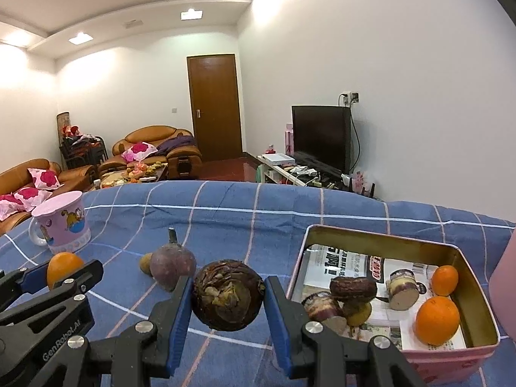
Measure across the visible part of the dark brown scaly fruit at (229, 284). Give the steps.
Real size ≈ 3.7 cm
Edges: (222, 331), (233, 259)
Size in pixels = √((233 - 222)² + (331 - 259)²) = 73 px
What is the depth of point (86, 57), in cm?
300.9
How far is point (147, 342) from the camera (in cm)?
6.9
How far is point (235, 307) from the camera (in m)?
0.10
